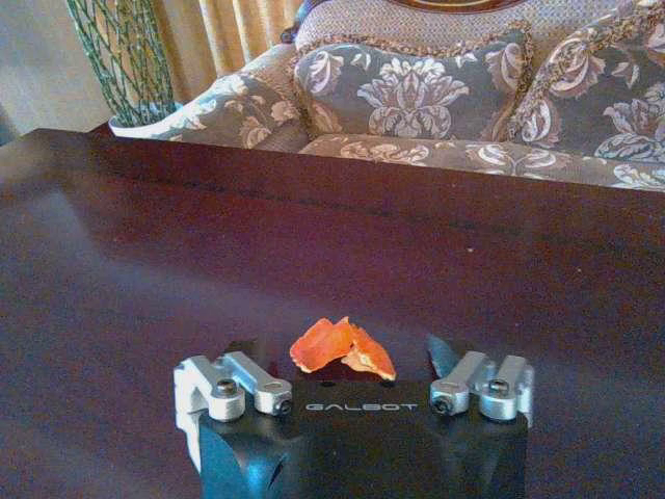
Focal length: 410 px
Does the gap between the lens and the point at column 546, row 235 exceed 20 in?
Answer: no
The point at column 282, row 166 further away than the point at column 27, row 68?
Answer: no
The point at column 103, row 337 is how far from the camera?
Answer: It's 10.0 in away.
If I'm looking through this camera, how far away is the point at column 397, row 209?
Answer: Its depth is about 12.2 in.
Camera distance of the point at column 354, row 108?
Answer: The depth is 49.0 in.
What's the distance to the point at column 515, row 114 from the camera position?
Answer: 44.3 in.
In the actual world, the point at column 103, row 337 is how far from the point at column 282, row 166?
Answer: I get 8.2 in.
